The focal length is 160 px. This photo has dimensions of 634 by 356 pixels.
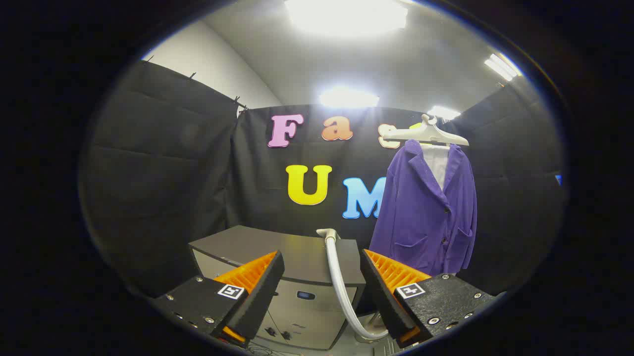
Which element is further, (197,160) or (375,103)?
(375,103)

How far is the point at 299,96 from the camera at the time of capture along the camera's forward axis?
8.417 ft

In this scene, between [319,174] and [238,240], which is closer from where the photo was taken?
[238,240]

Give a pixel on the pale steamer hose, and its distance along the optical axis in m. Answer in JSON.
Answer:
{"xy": [342, 291], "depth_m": 0.249}

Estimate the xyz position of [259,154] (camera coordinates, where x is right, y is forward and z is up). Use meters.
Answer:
(-0.442, 1.085, 0.246)

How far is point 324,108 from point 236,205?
110.0 centimetres

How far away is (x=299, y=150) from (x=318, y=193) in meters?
0.382

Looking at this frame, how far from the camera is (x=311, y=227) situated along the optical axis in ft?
3.486

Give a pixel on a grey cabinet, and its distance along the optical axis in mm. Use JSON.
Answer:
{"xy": [292, 261], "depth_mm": 392}

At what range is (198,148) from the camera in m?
0.795

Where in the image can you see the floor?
(356,344)

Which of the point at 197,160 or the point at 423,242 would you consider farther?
the point at 197,160

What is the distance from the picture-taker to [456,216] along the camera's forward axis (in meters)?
0.412

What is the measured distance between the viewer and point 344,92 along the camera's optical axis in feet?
8.058

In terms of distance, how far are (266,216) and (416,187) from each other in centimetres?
93.2

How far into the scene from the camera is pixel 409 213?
0.472 metres

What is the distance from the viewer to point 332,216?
107.4 centimetres

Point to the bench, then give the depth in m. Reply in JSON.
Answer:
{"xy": [257, 247], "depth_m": 0.465}

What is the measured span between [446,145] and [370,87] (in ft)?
8.134

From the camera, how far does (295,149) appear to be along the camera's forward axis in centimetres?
113.3

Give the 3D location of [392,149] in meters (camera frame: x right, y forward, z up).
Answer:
(0.530, 1.108, 0.304)
